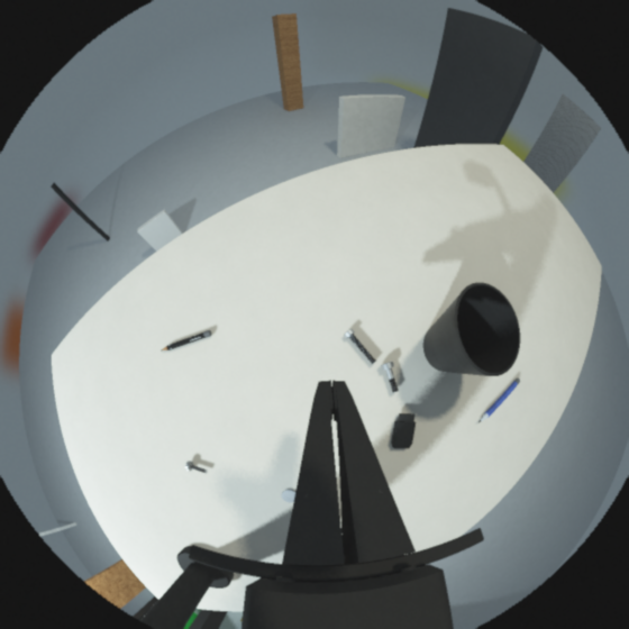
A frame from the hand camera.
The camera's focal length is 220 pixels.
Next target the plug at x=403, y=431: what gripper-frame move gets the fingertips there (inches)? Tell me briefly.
Should be 3.5 inches right, 4.5 inches down and 1.6 inches forward.
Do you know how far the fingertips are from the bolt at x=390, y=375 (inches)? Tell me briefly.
Estimated at 5.1 inches.
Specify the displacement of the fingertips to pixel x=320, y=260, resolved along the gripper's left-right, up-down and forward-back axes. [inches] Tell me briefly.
0.1 inches left, 1.4 inches up and 7.8 inches forward.
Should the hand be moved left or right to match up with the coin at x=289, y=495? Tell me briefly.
The answer is left.
